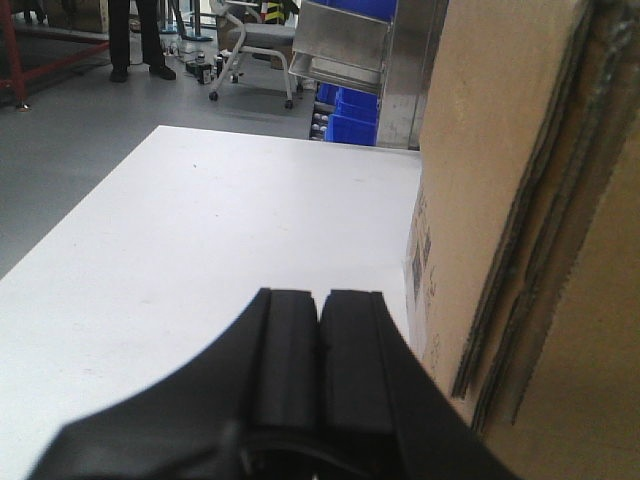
What is the distance between the camera and the spot at <71, 260>?
A. 431mm
B. 821mm
A
Checking: how far is the spot at <454, 375> from my camera right now?
A. 469mm
B. 296mm
C. 187mm
C
need distance the spot at <332, 324> to the spot at <356, 458>
A. 16mm
B. 95mm
C. 29mm
D. 52mm
C
What's the distance from my viewpoint to the spot at <603, 241>?
A. 610mm
B. 1318mm
C. 131mm
D. 282mm
C
Tell me the distance between the spot at <454, 375> and the spot at <71, 260>.
A. 357mm
B. 179mm
A
How far away from the viewer does the spot at <598, 70> sit?
A. 189mm
B. 116mm
B
Can you tell how far the spot at <601, 238> is from the camera?
A. 280mm
B. 130mm
B
From the spot at <598, 70>, how far is the spot at <601, 238>?
A. 43mm
B. 73mm
C. 125mm
A
